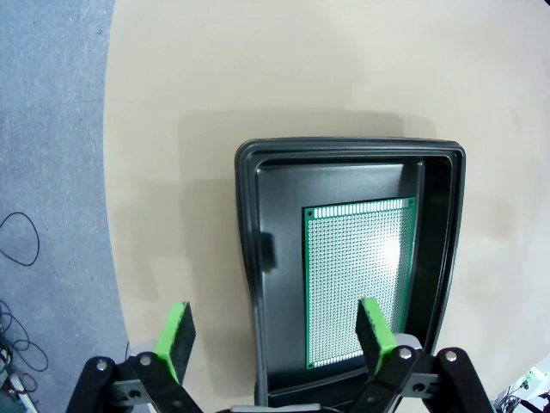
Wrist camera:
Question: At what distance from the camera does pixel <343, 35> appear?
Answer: 16.2 cm.

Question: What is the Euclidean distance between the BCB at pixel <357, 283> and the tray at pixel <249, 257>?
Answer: 9.1 cm.

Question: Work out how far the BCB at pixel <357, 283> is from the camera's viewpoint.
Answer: 20.0 cm.

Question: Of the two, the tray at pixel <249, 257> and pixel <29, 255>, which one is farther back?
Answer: Pixel <29, 255>.

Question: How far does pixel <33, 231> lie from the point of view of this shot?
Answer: 84.5 cm.

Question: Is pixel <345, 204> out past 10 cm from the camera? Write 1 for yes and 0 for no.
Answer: 1

